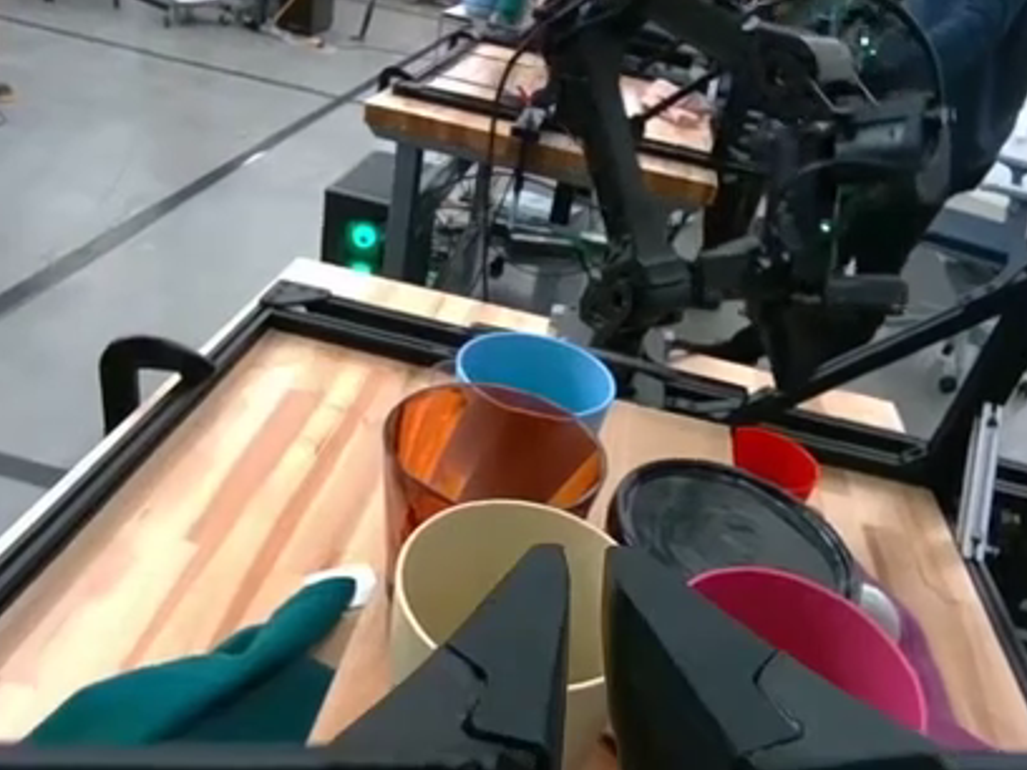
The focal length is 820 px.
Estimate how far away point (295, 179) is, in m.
3.571
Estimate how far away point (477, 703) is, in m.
0.065
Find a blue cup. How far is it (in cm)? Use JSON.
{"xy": [534, 363], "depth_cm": 41.8}
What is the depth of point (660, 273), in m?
0.797
